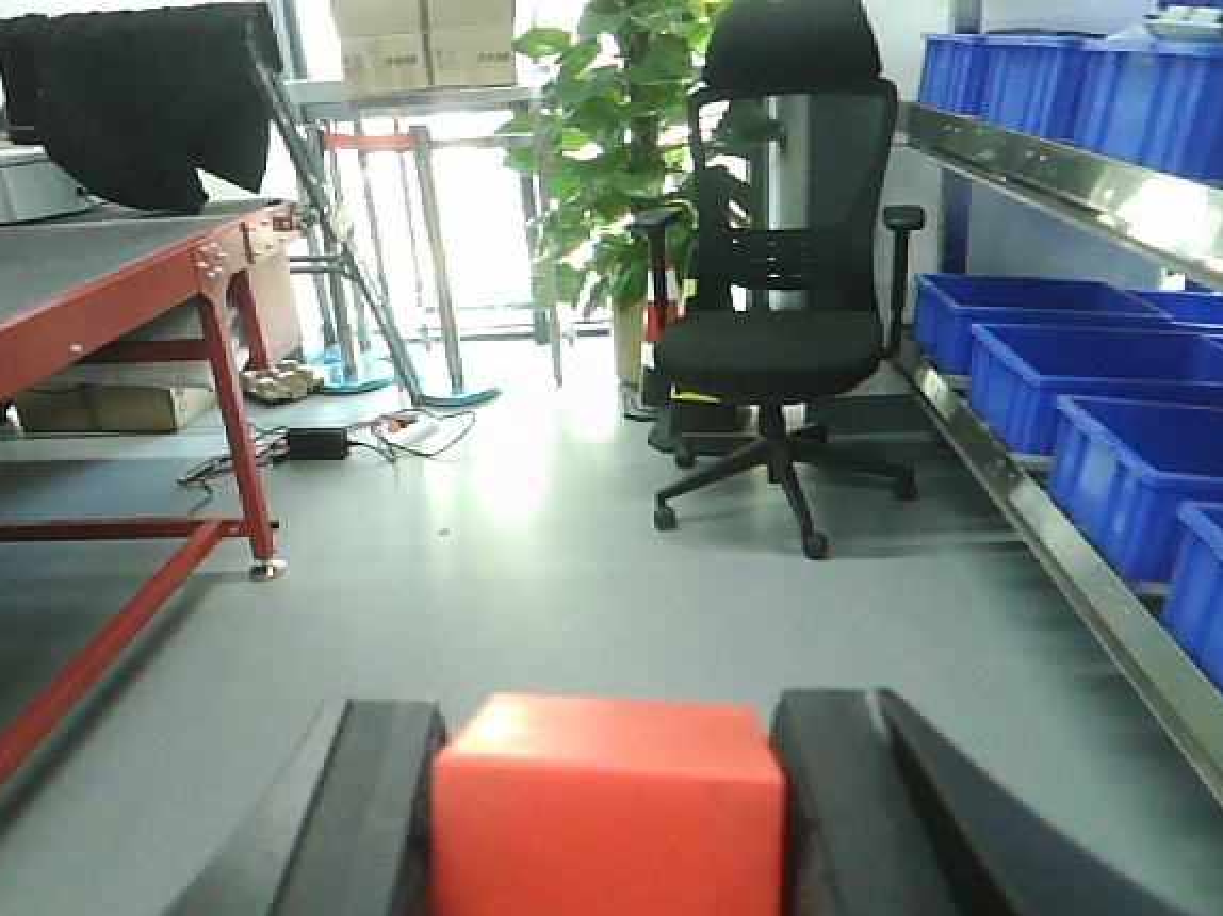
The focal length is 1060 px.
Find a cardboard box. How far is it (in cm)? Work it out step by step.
Location: (376, 64)
Endpoints: (343, 68), (427, 59)
Size in pixels = √((427 − 343)² + (68 − 59)²) = 84 px
Physical size ≈ 24.8 cm
Depth = focal length × physical size / size in pixels = 1060 × 24.8 / 84 = 313.0 cm
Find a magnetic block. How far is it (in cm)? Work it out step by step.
Location: (608, 829)
Endpoints: (433, 857), (778, 862)
Size in pixels = √((778 − 433)² + (862 − 857)²) = 345 px
Physical size ≈ 2.9 cm
Depth = focal length × physical size / size in pixels = 1060 × 2.9 / 345 = 8.9 cm
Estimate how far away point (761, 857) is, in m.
0.090
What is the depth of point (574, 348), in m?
3.937
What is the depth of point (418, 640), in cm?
209.0
